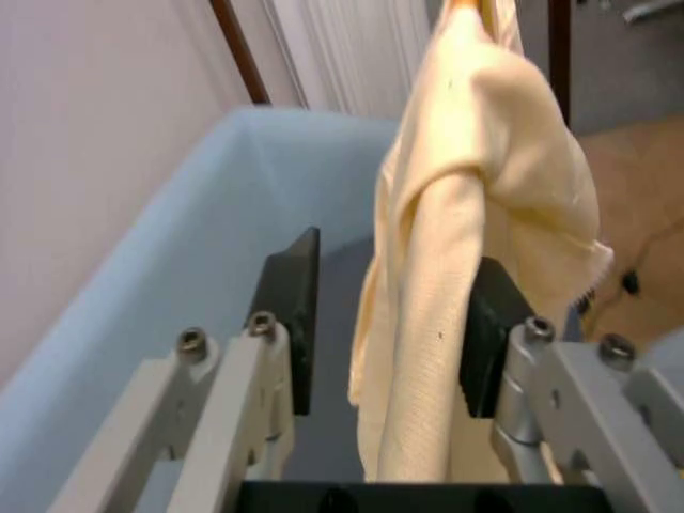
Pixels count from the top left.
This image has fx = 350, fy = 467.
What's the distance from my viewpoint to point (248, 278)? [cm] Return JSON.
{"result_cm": 81.1}
